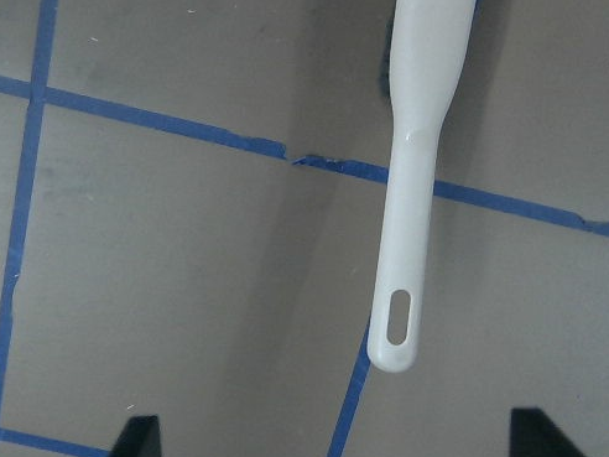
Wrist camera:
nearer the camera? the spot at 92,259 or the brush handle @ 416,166 brush handle @ 416,166
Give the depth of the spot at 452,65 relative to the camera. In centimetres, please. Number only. 28.8
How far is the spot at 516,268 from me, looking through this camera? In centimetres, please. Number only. 37.1
